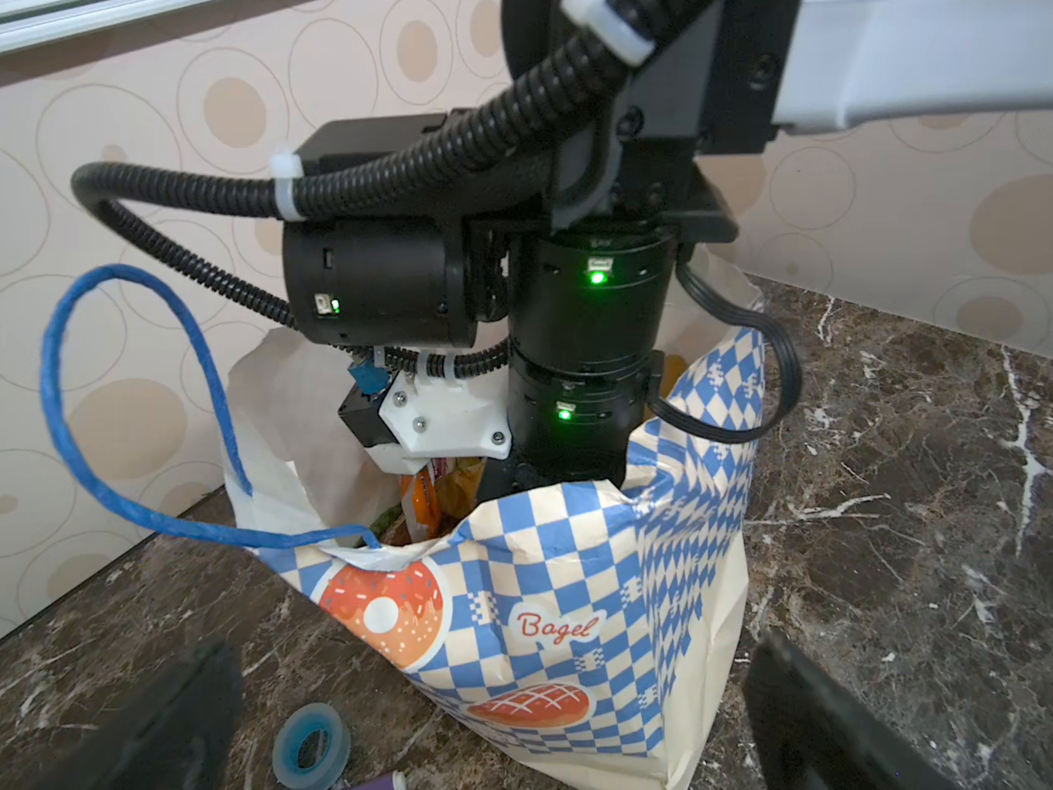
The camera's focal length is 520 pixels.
### Does the tape roll measure less than 1 inch in width? (Y/N)
N.

### i want the bag @ (560, 621) where the tape roll @ (312, 743) is. how far left/right, up/down and forward/back in camera terms?
6.2 inches left, 6.7 inches down, 7.4 inches forward.

